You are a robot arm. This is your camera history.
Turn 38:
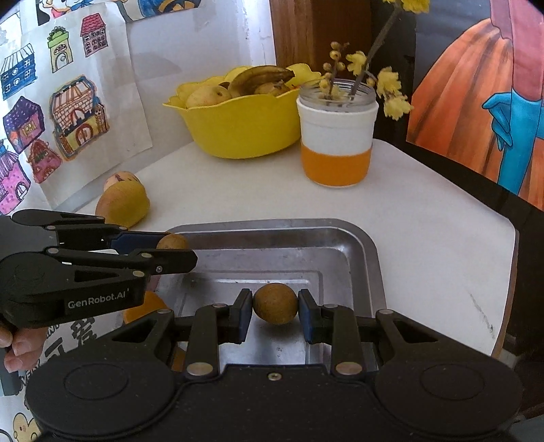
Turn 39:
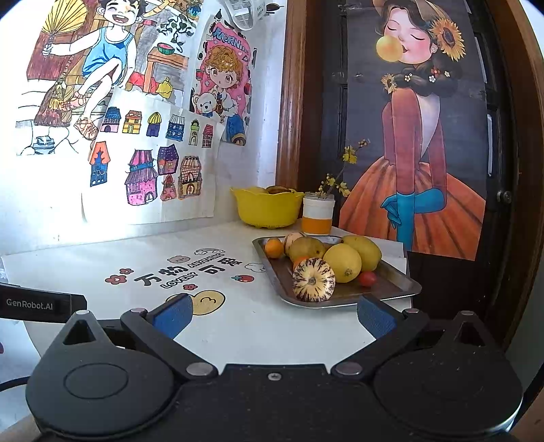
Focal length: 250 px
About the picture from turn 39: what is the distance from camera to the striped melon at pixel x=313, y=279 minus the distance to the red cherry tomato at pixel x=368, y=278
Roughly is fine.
-6 cm
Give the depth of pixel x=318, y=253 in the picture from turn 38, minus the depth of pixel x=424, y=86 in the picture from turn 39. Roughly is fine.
-52 cm
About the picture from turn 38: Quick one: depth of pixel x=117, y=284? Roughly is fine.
10 cm
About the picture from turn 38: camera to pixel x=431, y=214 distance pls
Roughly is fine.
23 cm
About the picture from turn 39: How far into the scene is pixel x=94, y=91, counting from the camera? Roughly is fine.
30 cm
